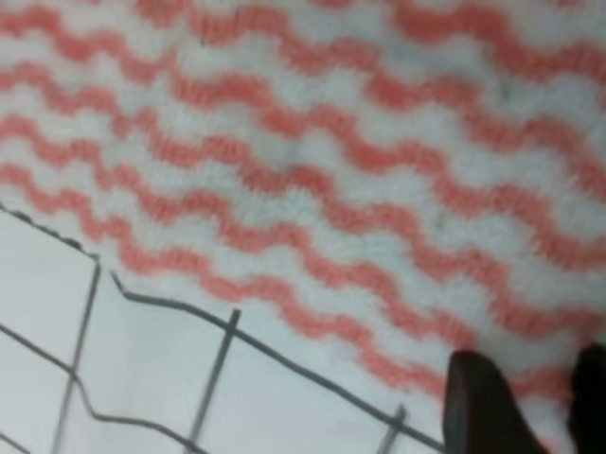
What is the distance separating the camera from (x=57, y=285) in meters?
0.19
